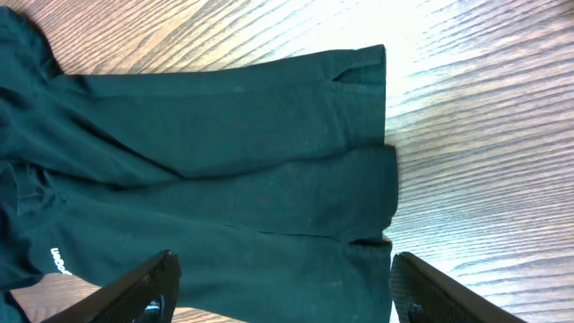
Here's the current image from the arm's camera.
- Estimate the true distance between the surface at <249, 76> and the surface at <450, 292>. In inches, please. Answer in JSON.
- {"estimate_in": 9.3}
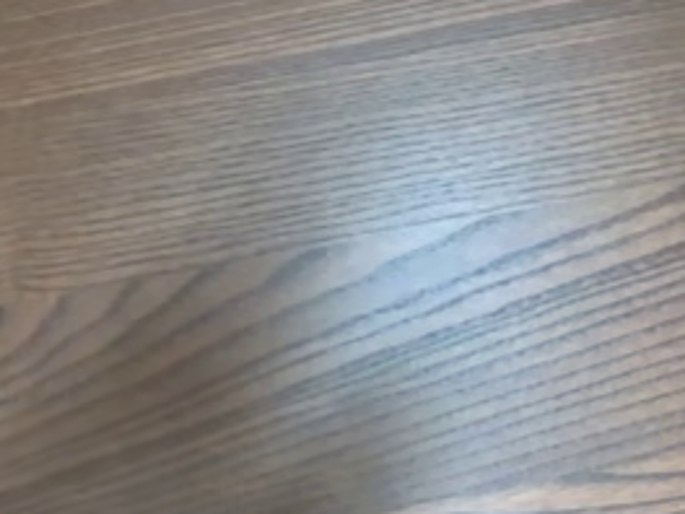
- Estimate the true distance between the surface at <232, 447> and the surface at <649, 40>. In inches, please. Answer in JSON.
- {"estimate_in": 10.6}
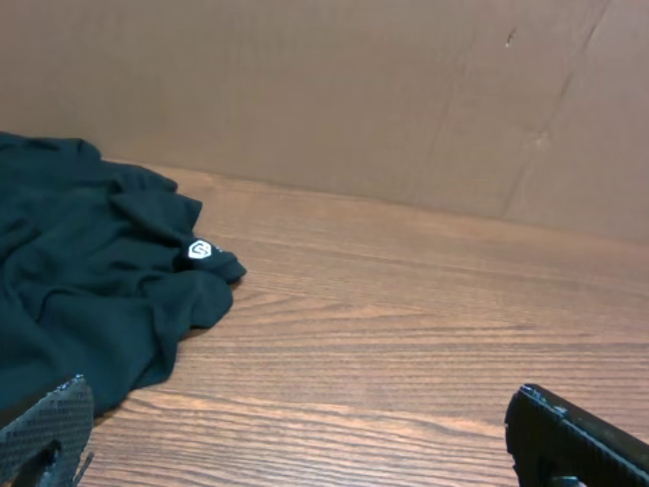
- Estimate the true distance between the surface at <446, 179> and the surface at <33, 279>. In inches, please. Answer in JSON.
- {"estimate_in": 20.4}
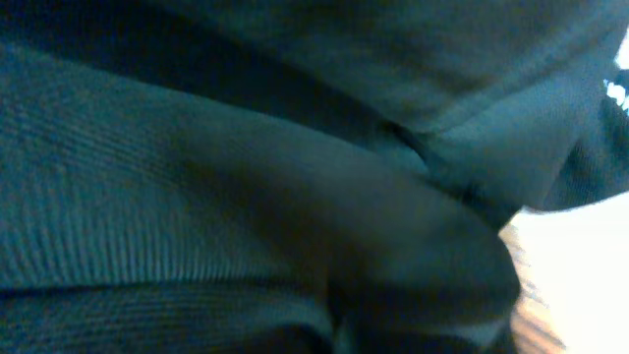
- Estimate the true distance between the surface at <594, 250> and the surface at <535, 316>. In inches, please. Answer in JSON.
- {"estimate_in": 1.6}
